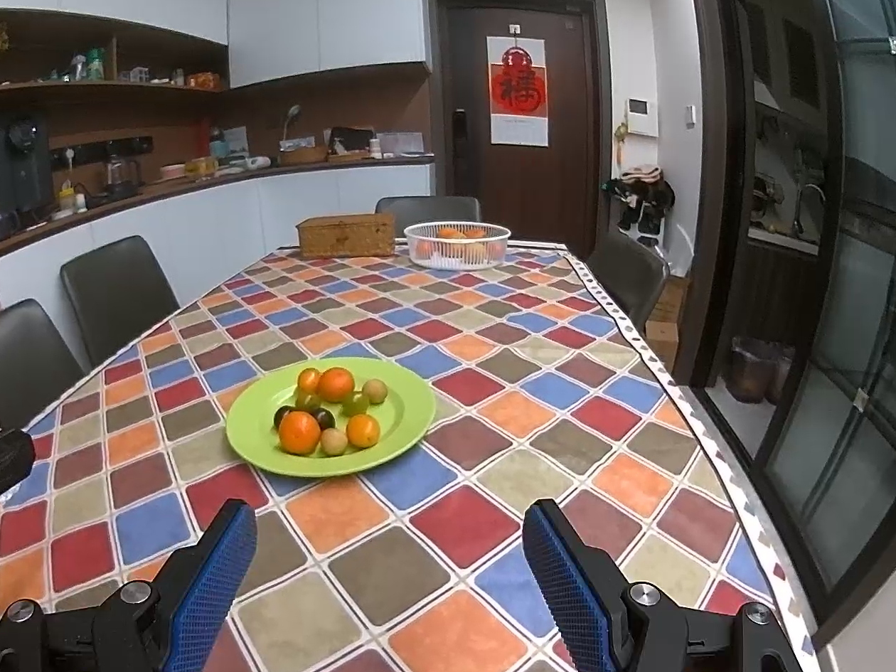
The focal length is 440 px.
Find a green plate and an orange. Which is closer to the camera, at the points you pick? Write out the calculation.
Green plate: at (404, 414), depth ~ 45.0 cm
Orange: at (298, 434), depth ~ 39.4 cm
Depths: 39.4 < 45.0
Closer to the camera: orange
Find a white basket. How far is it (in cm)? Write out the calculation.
Position in the image: (432, 251)
Edges: (408, 245), (506, 245)
Apparent span = 506 - 408 = 98 px
Actual span ~ 22.7 cm
Distance = focal length * actual span / apparent span = 440 * 22.7 / 98 = 101.9 cm
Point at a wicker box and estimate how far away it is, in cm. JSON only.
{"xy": [341, 235], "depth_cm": 109.8}
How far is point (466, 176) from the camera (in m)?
2.306
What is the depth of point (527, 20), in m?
1.756
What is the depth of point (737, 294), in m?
1.522
